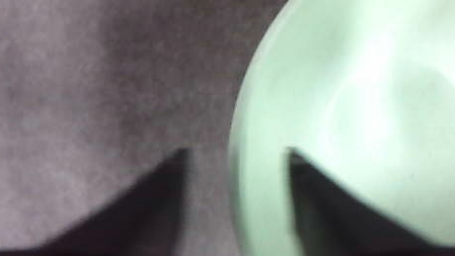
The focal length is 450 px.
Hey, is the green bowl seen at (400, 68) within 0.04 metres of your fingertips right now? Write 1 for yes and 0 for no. 0
